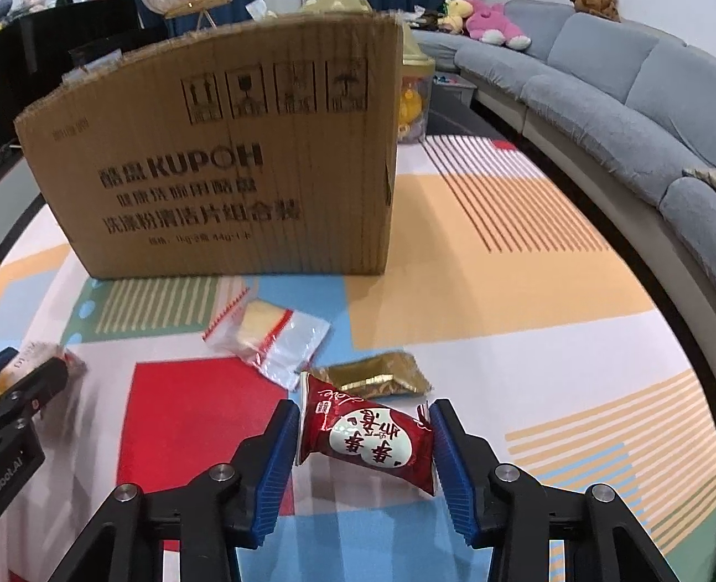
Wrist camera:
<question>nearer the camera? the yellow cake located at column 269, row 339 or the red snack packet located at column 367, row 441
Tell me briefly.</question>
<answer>The red snack packet is closer.</answer>
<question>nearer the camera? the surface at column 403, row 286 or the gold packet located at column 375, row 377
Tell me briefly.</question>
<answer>The gold packet located at column 375, row 377 is closer.</answer>
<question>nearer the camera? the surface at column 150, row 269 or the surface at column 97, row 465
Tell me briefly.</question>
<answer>The surface at column 97, row 465 is closer.</answer>
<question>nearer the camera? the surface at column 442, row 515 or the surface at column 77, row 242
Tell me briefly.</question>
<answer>The surface at column 442, row 515 is closer.</answer>
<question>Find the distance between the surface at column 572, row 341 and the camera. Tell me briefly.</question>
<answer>That's 18.1 cm.</answer>
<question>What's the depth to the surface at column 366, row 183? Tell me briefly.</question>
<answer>Depth: 16.3 cm.</answer>
